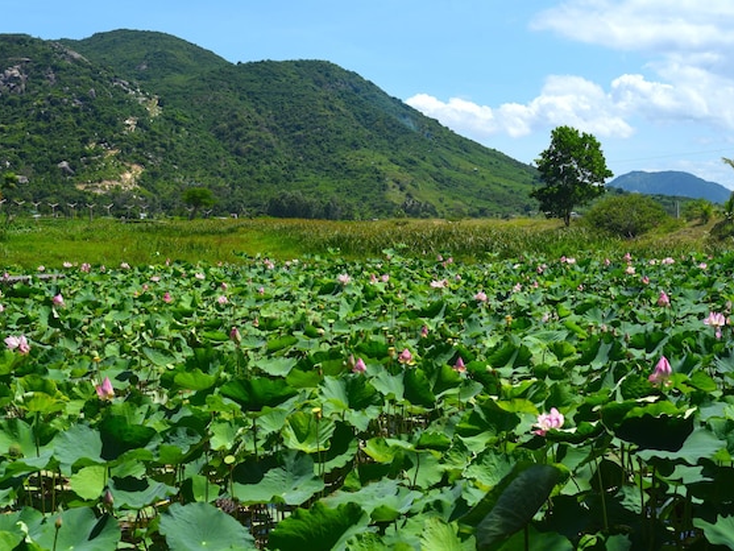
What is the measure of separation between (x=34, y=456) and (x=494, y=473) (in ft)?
4.53

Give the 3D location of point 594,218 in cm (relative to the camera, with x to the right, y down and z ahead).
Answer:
(1114, -280, 3181)

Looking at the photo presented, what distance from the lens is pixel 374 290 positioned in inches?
220

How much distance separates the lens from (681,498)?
1527 millimetres

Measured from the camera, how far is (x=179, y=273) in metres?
8.87

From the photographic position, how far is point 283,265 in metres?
10.5

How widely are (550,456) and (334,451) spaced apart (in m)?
0.62

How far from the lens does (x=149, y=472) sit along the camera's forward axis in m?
2.10

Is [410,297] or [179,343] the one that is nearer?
[179,343]

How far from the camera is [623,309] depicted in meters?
4.74

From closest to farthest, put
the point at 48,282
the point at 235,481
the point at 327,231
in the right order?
the point at 235,481 → the point at 48,282 → the point at 327,231

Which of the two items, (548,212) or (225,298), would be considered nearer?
(225,298)

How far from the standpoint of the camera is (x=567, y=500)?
1.43 metres

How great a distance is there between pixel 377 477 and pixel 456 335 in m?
2.28

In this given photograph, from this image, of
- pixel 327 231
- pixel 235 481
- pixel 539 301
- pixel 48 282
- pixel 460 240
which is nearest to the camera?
pixel 235 481

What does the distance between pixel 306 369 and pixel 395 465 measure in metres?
0.97

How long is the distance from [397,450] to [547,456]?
0.41 metres

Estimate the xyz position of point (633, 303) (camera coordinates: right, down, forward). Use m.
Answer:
(2.10, 0.22, 5.12)

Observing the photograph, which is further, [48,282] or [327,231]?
[327,231]

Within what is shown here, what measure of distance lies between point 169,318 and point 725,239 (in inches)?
870

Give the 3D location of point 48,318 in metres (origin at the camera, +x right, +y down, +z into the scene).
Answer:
(-2.24, 0.30, 4.65)

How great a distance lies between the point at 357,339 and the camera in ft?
12.1

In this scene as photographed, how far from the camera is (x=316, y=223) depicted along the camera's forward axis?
29199mm
